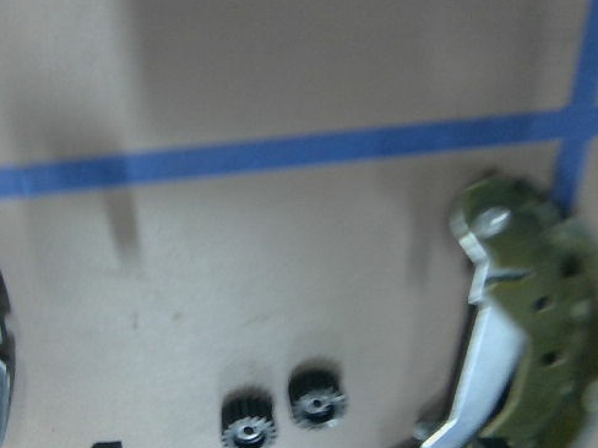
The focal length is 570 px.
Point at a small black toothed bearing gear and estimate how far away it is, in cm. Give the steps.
Position in the image: (248, 416)
Edge pixels: (222, 424), (275, 424)
Apparent span = 275 − 222 = 53 px
Real span ≈ 2.0 cm
Distance = focal length × real span / apparent span = 570 × 2.0 / 53 = 21.5 cm
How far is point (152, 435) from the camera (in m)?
0.222
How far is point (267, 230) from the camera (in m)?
0.184
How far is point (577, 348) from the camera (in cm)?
19.6
